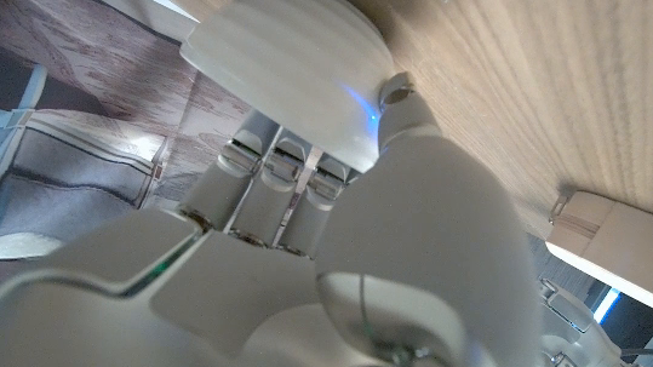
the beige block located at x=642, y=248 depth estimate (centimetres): 18.3
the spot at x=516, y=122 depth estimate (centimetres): 17.0
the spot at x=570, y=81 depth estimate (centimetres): 11.0
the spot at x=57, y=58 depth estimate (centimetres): 32.7
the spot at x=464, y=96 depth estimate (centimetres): 17.4
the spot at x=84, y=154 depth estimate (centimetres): 39.2
